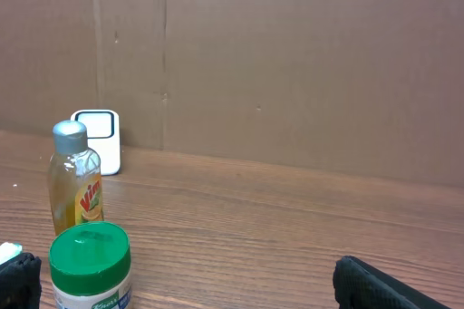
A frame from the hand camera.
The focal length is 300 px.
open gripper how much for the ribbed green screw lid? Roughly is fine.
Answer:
6 cm.
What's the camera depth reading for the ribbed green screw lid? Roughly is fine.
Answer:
25 cm.
